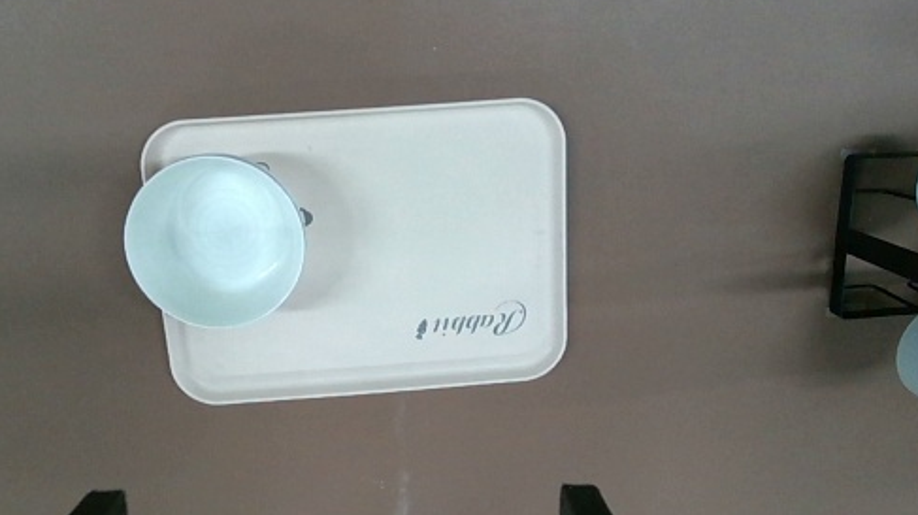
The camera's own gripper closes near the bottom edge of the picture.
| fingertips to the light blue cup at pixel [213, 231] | 382 mm |
